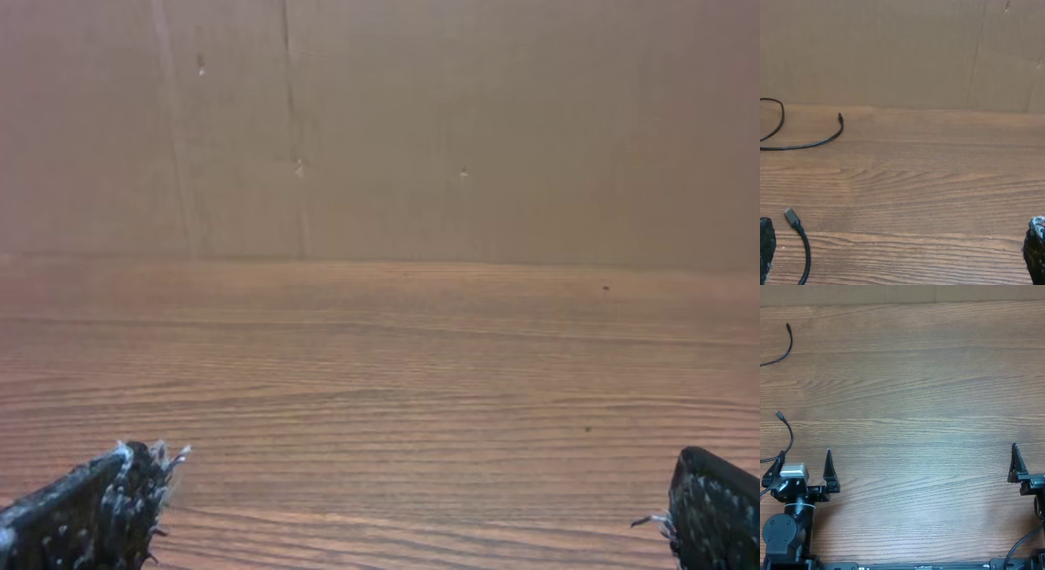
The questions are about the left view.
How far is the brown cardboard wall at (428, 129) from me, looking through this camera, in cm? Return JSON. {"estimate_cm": 57.5}
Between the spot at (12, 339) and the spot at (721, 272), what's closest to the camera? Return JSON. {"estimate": "spot at (12, 339)"}
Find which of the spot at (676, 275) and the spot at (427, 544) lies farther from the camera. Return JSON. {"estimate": "spot at (676, 275)"}
